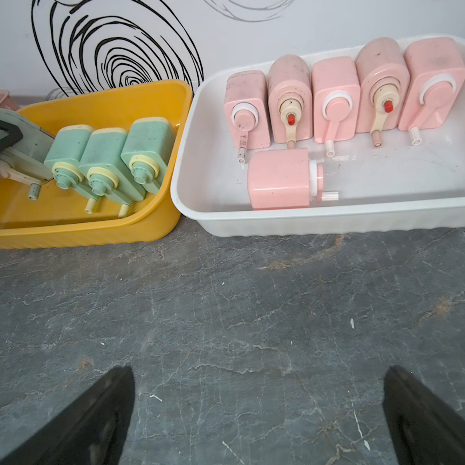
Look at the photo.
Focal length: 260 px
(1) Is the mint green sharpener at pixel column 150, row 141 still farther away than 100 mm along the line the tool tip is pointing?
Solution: Yes.
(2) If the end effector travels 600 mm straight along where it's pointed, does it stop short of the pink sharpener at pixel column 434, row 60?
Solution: No.
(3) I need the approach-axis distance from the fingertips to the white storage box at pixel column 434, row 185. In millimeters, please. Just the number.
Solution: 237
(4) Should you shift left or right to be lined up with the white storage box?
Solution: right
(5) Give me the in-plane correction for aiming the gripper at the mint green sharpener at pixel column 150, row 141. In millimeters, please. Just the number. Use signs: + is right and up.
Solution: [-136, 37]
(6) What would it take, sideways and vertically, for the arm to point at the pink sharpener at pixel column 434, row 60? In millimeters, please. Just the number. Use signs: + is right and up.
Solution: [196, 118]
